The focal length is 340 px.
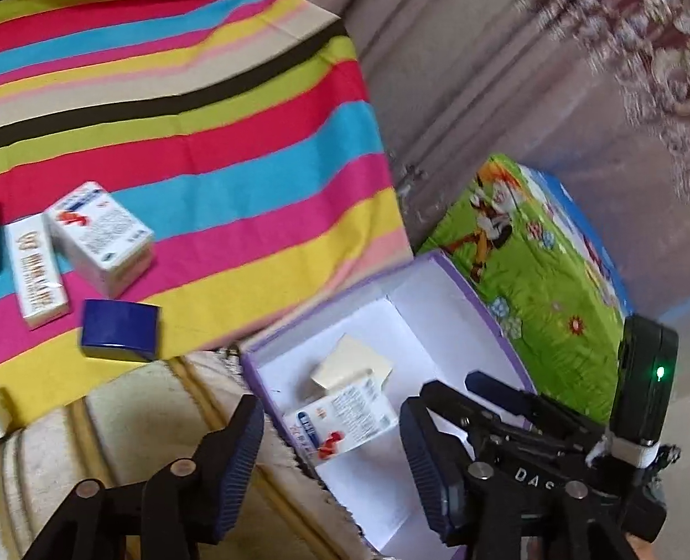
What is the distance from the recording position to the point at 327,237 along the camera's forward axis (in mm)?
304

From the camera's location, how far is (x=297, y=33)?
0.376 m

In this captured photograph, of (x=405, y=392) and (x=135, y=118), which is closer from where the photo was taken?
(x=135, y=118)

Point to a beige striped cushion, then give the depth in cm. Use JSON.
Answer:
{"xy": [134, 428], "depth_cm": 11.8}

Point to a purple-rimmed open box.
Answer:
(391,285)

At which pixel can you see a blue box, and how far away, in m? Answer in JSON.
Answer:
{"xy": [120, 329], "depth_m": 0.157}

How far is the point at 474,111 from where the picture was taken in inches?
33.56

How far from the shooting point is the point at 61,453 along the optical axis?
3.62 inches

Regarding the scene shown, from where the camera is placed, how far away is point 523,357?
0.627 m

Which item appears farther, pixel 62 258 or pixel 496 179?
pixel 496 179

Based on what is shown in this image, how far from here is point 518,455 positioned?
0.417 ft

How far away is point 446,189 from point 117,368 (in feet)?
3.408

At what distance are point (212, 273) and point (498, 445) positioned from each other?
0.699ft

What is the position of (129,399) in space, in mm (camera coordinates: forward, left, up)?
(133, 103, -55)

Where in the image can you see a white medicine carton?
[341, 423]

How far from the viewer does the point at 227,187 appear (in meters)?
0.290

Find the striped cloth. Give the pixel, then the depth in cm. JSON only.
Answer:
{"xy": [225, 152], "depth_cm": 31.1}

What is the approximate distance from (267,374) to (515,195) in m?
0.538

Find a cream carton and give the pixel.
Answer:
(352,368)

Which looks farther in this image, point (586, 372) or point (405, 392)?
point (586, 372)

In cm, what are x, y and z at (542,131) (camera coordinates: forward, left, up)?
(76.2, -54.2, 42.1)

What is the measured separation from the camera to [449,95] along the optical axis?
2.807ft

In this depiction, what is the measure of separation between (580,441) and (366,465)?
0.237m
